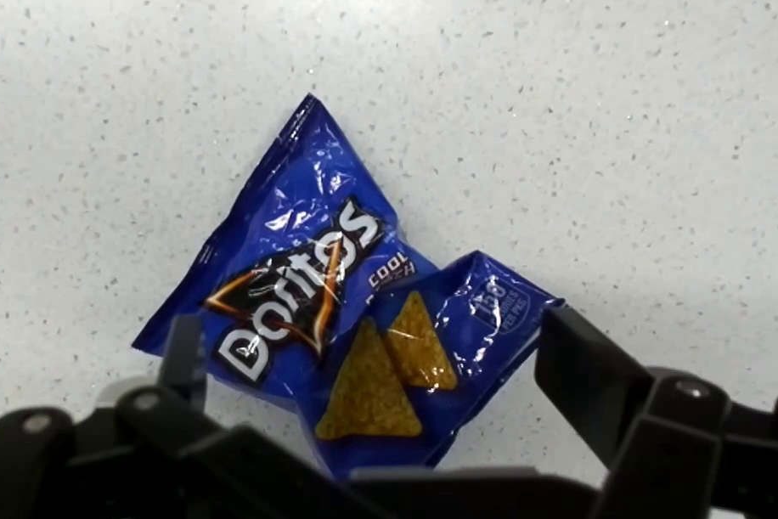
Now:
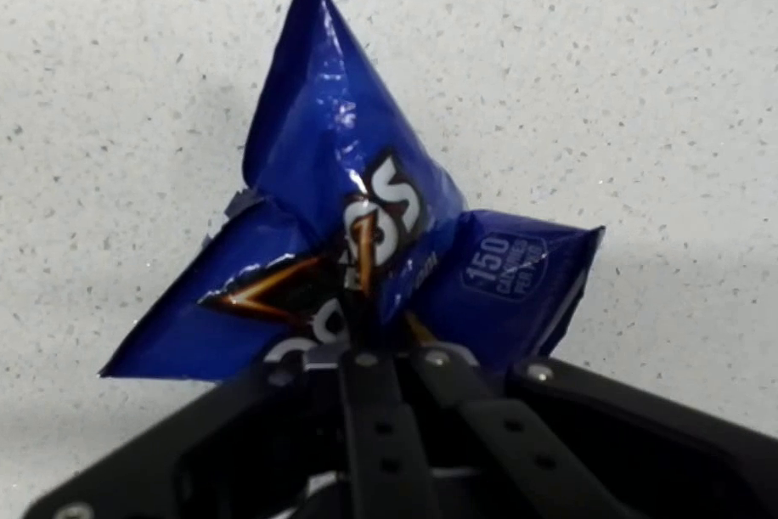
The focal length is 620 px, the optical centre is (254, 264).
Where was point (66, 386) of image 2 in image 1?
hidden
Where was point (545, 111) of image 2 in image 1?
[549, 275]
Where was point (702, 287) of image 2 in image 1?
hidden
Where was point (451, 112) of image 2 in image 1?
hidden
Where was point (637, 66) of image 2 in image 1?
[629, 241]
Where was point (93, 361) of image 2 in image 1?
hidden
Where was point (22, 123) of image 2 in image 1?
[117, 276]
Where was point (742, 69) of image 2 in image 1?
[723, 244]
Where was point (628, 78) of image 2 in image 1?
[621, 250]
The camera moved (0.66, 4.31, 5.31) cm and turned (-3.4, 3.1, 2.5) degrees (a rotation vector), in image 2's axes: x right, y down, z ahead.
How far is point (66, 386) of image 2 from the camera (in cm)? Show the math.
Match in image 1: hidden, so can't triangulate
Depth by eye ≈ 25.8 cm
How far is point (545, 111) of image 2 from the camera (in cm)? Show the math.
Match in image 1: (549, 275)
Lens distortion: small
With the camera's turn undone = (549, 275) rotated by (3.4, -3.1, -2.5) degrees = (509, 226)
Parallax in y = 226 - 111 = 115 px
Pixels from centre = 226 - 264 = -38 px
Depth = (focal length × move down - pixels from centre × move ahead) / parallax = (620 × 4.31 - (-38) × 5.31) / 115 = (2672.2 - (-201.78)) / 115 = 2873.98 / 115 = 25.0 cm
